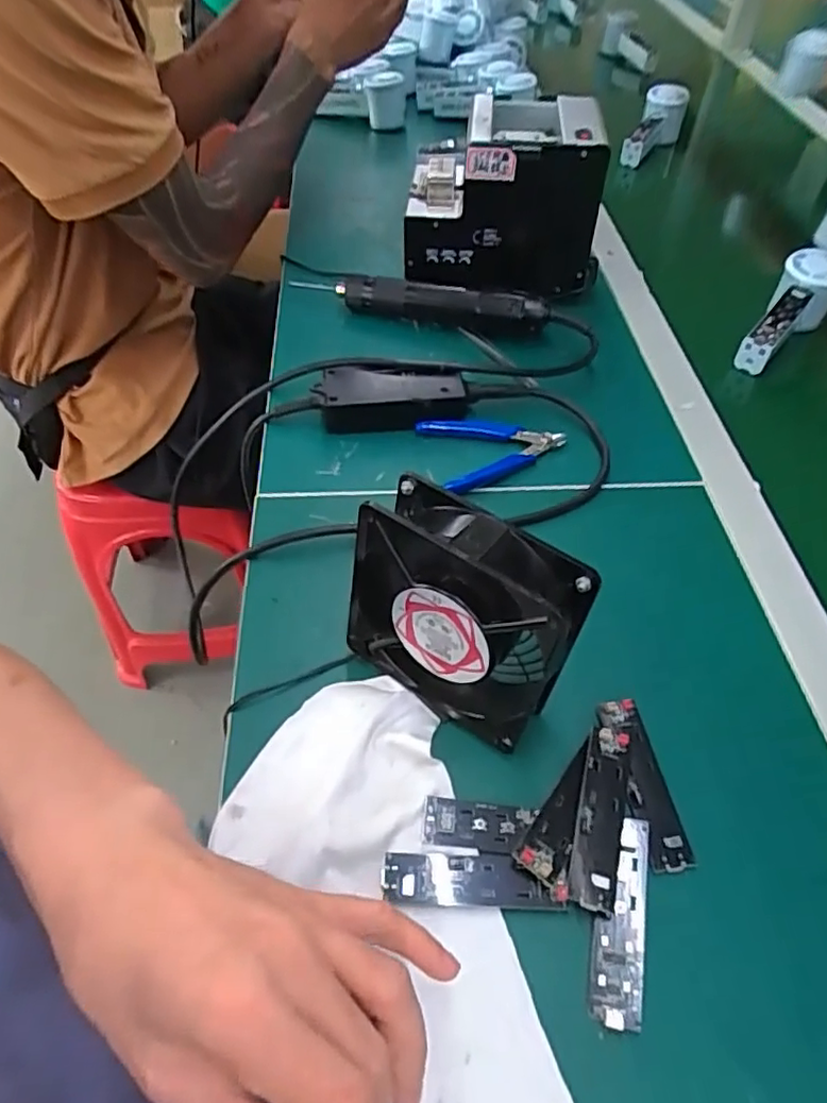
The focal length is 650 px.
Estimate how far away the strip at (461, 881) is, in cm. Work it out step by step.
Endpoints: (380, 883), (548, 889)
Actual span ~ 8.3 cm
Span in pixels = sqrt((548 - 380)**2 + (889 - 883)**2) = 168 px
Depth = focal length * actual span / span in pixels = 650 * 8.3 / 168 = 32.1 cm
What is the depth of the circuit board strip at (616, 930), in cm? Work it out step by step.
Endpoints: (624, 818), (616, 1032)
Actual span ~ 10.4 cm
Span in pixels = sqrt((624 - 616)**2 + (1032 - 818)**2) = 214 px
Depth = focal length * actual span / span in pixels = 650 * 10.4 / 214 = 31.6 cm
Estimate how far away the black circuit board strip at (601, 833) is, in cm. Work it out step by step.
Endpoints: (611, 728), (588, 911)
Actual span ~ 9.6 cm
Span in pixels = sqrt((611 - 588)**2 + (911 - 728)**2) = 184 px
Depth = focal length * actual span / span in pixels = 650 * 9.6 / 184 = 33.9 cm
